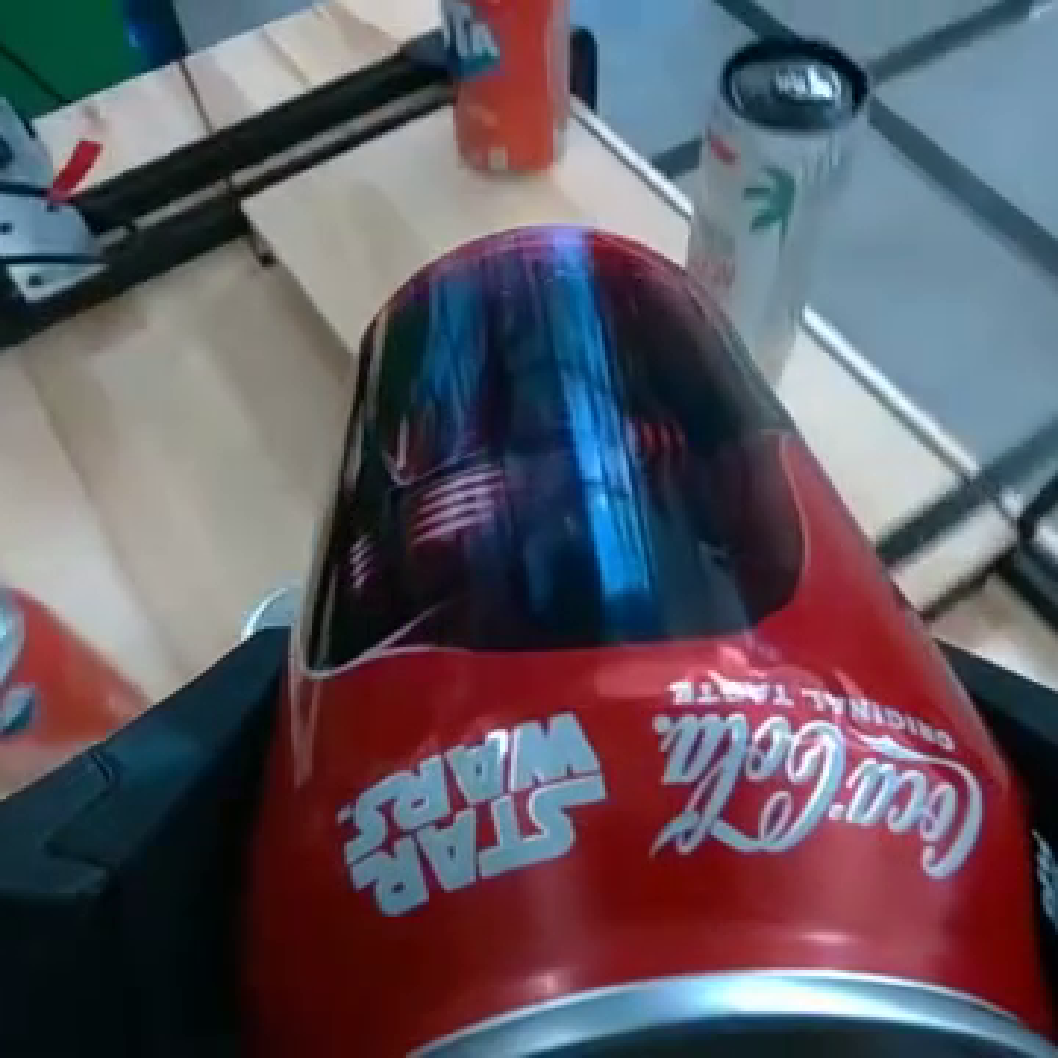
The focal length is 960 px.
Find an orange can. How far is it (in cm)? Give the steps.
Position in the image: (509, 107)
Endpoints: (459, 86), (568, 86)
Span in pixels = 568 − 459 = 109 px
True span ≈ 5.8 cm
Distance from the camera = focal length × true span / span in pixels = 960 × 5.8 / 109 = 51.1 cm
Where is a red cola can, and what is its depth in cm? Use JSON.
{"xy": [648, 821], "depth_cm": 5.5}
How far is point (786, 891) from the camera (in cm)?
5.3
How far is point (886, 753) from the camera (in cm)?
6.0
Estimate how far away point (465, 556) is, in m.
0.075
